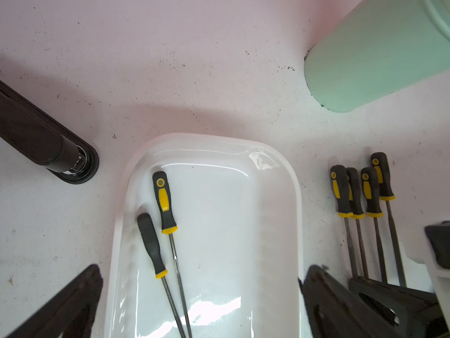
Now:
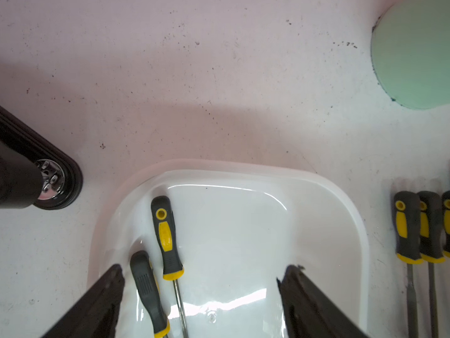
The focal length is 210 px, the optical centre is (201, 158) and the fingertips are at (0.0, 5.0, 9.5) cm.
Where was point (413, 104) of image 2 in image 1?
[336, 108]
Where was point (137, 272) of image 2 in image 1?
[143, 226]
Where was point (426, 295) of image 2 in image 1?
[357, 244]
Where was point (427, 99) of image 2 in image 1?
[347, 101]
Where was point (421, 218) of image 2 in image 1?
[347, 186]
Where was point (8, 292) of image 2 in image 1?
[36, 251]
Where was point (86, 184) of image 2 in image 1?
[101, 164]
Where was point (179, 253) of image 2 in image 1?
[173, 215]
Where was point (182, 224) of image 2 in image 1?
[175, 194]
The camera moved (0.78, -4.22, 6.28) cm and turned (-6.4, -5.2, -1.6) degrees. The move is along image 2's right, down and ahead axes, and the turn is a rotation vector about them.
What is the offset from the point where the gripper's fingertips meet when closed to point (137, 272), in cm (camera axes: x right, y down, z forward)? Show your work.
In image 1: (143, 226)
Lens distortion: small
With the camera's turn undone = (143, 226) rotated by (6.4, 5.2, 1.6) degrees = (163, 198)
Shift in y = 198 - 272 = -74 px
Pixels from centre = 198 - 158 = 40 px
Depth = (focal length × move down - pixels from centre × move ahead) / shift = (210 × (-4.22) - 40 × 6.28) / (-74) = (-886.2 - 251.2) / (-74) = -1137.4 / (-74) = 15.4 cm
Right of the camera ≈ -4.7 cm
Down from the camera ≈ 7.9 cm
Offset = (right, down, depth) - fingertips = (-4.7, 7.9, 15.4) - (0.0, 5.0, 9.5) = (-4.7, 2.9, 5.9) cm
Between the fingers? no
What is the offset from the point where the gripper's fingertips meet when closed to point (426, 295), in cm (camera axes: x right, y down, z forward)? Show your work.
In image 1: (357, 244)
Lens distortion: small
With the camera's turn undone = (357, 244) rotated by (6.4, 5.2, 1.6) degrees = (379, 228)
Shift in y = 228 - 295 = -67 px
Pixels from centre = 228 - 158 = 70 px
Depth = (focal length × move down - pixels from centre × move ahead) / shift = (210 × (-4.22) - 70 × 6.28) / (-67) = (-886.2 - 439.6) / (-67) = -1325.8 / (-67) = 19.8 cm
Right of the camera ≈ 21.2 cm
Down from the camera ≈ 12.1 cm
Offset = (right, down, depth) - fingertips = (21.2, 12.1, 19.8) - (0.0, 5.0, 9.5) = (21.2, 7.1, 10.3) cm
Between the fingers? no
